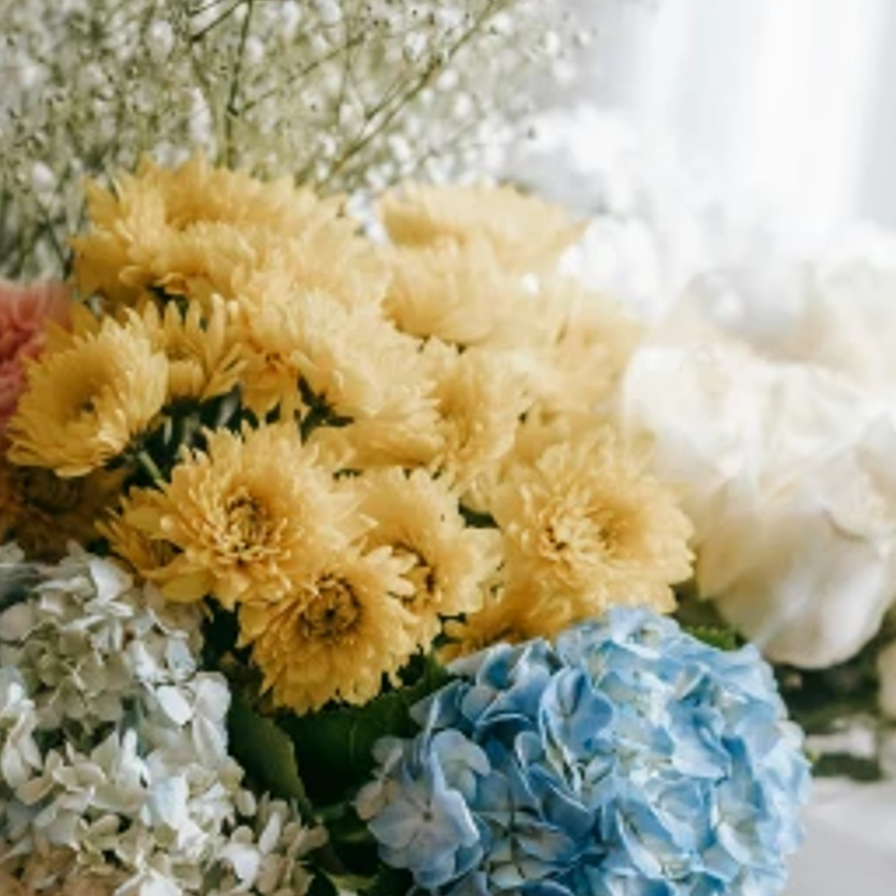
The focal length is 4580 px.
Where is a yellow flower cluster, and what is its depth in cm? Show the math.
Position in the image: (341, 428)
Endpoints: (40, 358), (684, 512)
Size in pixels = √((684 - 40)² + (512 - 358)²) = 662 px
Actual size ≈ 20.0 cm
Depth = focal length × actual size / size in pixels = 4580 × 20.0 / 662 = 138.4 cm
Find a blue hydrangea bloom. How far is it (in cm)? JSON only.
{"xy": [582, 859], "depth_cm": 131.4}
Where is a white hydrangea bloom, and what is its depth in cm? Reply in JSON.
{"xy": [61, 810], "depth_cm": 130.6}
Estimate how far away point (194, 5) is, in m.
1.476
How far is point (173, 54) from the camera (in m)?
1.492
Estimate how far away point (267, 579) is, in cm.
134.3
